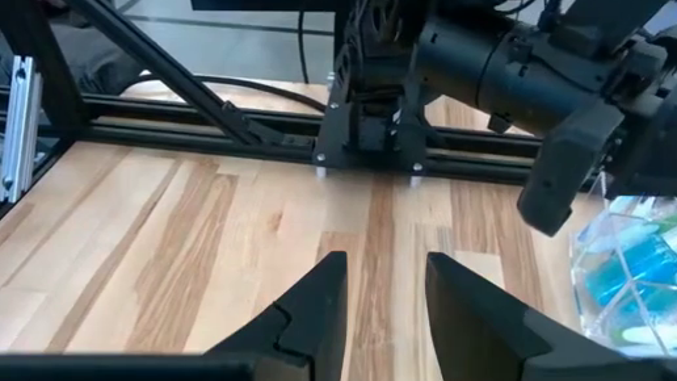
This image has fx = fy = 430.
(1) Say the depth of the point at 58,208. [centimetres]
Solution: 44.2 cm
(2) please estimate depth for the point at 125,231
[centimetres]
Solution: 42.2 cm
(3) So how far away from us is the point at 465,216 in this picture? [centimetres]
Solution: 44.6 cm
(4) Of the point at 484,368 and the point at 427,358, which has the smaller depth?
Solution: the point at 484,368
